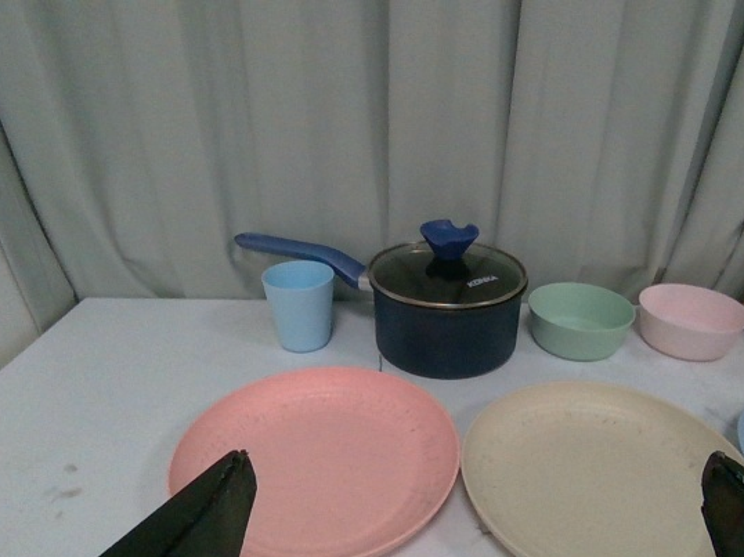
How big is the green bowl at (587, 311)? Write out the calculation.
Physical size ≈ 11.0 cm
Opposite edges: (531, 321), (632, 321)
Apparent size = 632 - 531 = 101 px
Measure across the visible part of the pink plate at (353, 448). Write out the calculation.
Physical size ≈ 21.8 cm
Opposite edges: (170, 471), (457, 471)
Apparent size = 457 - 170 = 287 px
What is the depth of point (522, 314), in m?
0.691
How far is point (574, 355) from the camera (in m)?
0.605
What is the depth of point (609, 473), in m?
0.452
